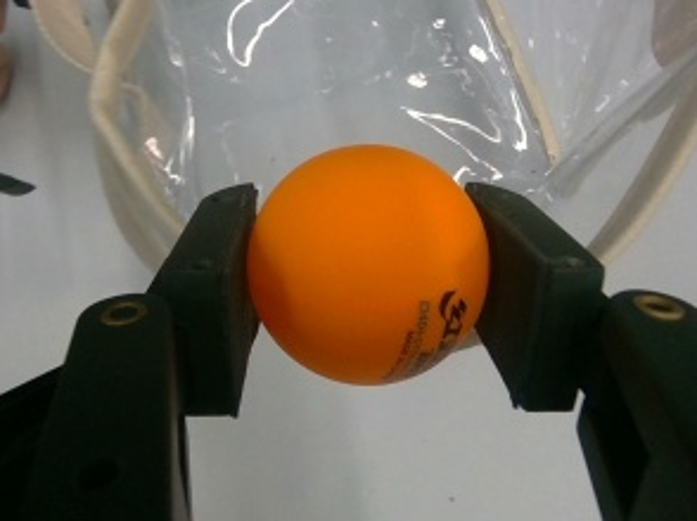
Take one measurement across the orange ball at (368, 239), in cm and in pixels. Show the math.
True size ≈ 4.3 cm
Endpoints: (368, 145), (368, 382)
Size in pixels = 382 - 145 = 237 px
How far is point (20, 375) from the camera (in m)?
0.32
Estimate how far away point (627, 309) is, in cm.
7.2
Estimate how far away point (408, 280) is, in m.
0.08
